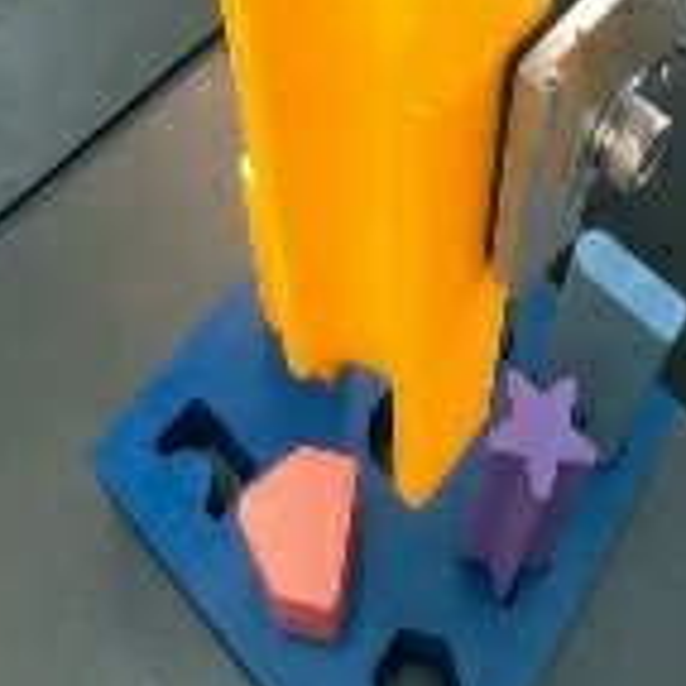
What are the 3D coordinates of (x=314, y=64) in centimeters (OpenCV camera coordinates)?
(-0.5, -3.8, 13.4)

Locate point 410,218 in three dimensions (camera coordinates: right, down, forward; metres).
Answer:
(0.011, -0.015, 0.122)

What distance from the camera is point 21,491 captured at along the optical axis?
45.2 cm

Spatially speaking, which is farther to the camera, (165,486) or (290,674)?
(165,486)

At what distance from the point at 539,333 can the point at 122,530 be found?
0.25 metres

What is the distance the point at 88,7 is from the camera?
1.777 ft

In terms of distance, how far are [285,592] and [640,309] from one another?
0.18 metres

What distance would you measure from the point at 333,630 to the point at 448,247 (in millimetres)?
243

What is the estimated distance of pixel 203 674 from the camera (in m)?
0.41

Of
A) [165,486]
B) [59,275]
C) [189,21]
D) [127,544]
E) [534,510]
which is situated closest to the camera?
[534,510]

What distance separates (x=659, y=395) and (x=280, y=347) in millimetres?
213

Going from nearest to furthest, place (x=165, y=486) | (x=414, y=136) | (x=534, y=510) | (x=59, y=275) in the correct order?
(x=414, y=136), (x=534, y=510), (x=165, y=486), (x=59, y=275)

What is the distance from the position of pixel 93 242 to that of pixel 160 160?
0.07m

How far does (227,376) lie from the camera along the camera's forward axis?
421 millimetres

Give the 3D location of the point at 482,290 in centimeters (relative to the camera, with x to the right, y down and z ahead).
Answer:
(2.8, -0.8, 14.8)

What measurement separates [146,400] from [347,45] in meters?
0.31

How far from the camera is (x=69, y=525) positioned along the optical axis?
44.3 cm

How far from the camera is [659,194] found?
419 millimetres

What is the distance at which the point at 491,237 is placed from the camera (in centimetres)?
13.8

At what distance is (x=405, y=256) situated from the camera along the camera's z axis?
130mm

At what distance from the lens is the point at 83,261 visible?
513mm

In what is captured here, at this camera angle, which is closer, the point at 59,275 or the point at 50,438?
the point at 50,438

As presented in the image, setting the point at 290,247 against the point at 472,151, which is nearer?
the point at 472,151
